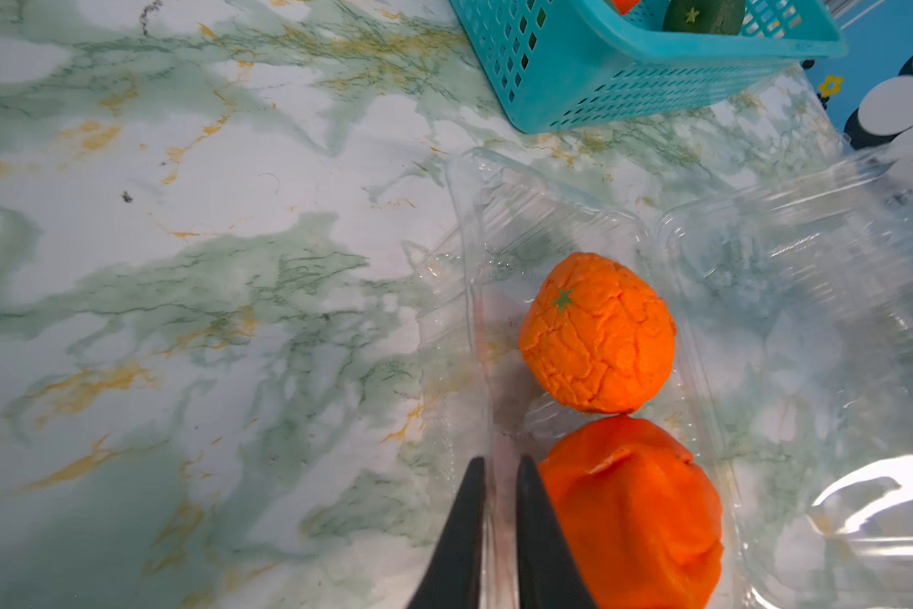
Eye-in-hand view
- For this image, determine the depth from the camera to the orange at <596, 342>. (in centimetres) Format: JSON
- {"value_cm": 14.6}
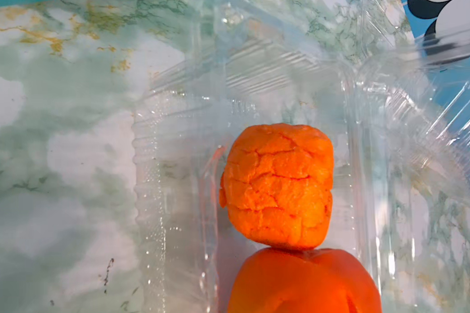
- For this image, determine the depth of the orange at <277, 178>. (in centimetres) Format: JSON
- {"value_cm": 14.6}
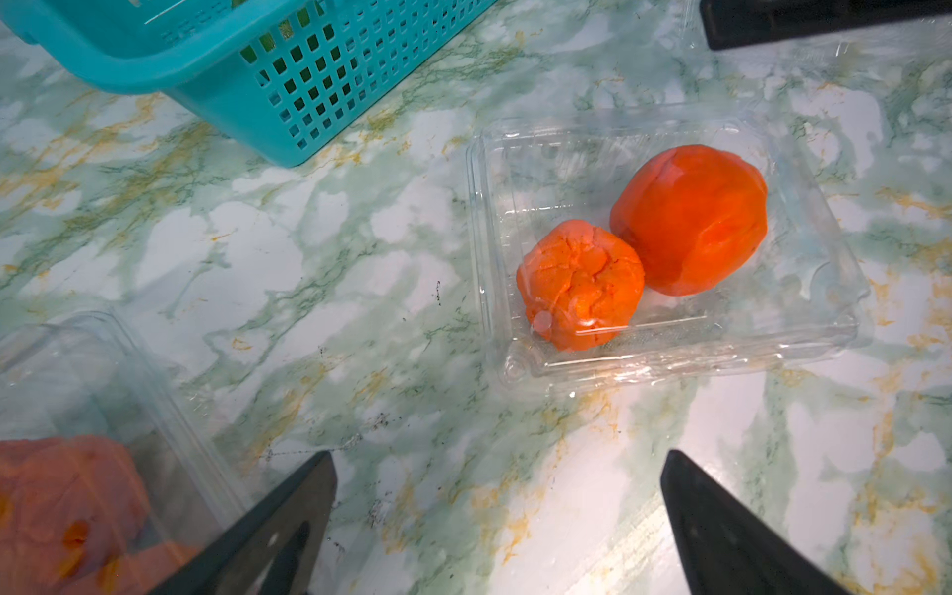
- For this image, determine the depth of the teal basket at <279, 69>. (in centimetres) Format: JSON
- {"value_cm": 17.6}
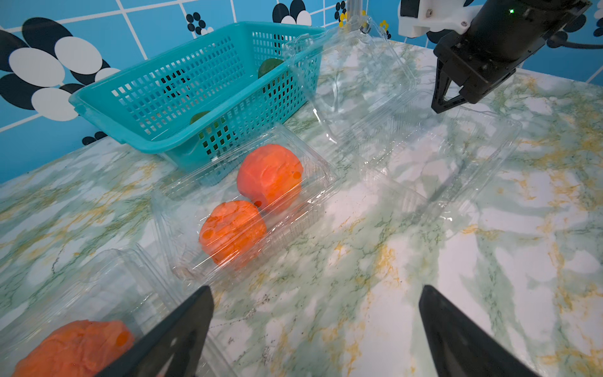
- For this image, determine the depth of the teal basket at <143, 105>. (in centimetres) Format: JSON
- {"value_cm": 37.3}
